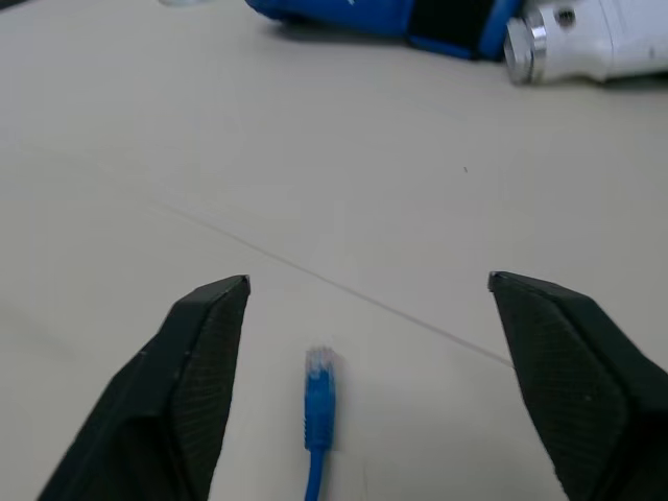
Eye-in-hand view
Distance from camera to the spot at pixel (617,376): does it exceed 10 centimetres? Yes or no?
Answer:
no
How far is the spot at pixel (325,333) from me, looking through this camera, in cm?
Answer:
19.5
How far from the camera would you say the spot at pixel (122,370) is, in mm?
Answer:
63
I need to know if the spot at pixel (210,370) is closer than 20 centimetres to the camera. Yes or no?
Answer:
yes
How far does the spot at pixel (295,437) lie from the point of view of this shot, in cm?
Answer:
16.1
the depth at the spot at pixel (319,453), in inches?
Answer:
6.0
